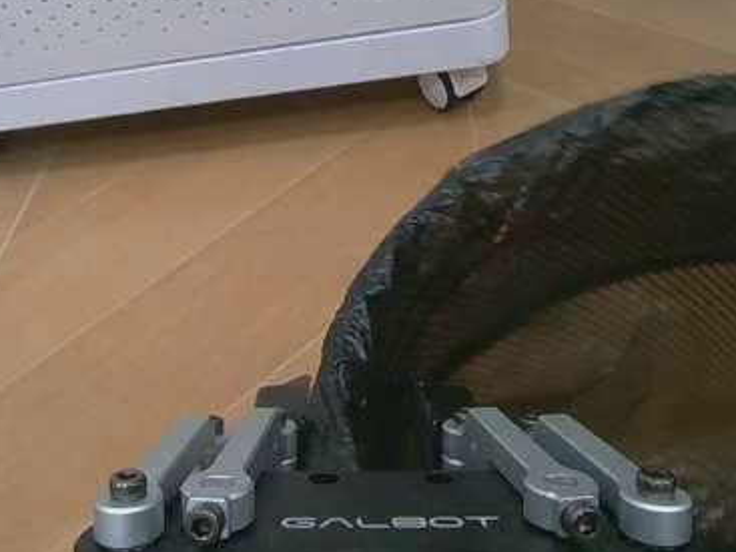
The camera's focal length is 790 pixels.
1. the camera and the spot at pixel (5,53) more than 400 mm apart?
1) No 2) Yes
2
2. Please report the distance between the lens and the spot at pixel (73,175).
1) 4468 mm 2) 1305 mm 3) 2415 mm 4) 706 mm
4
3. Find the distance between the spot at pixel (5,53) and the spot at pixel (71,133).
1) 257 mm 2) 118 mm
2
